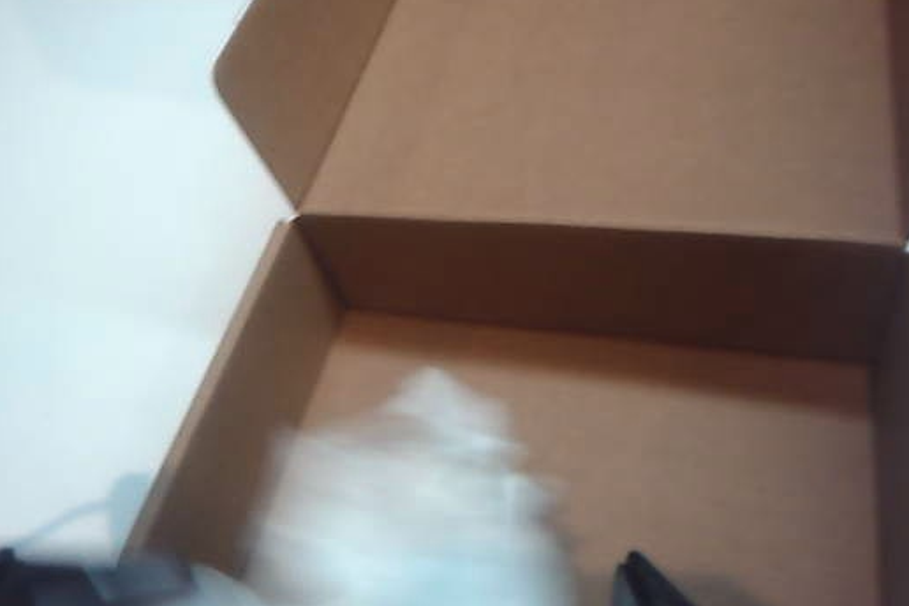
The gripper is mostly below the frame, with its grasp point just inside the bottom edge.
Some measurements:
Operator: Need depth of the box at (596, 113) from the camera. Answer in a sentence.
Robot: The range from the camera to the box at (596, 113) is 276 millimeters.
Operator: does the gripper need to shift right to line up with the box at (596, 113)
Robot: Yes
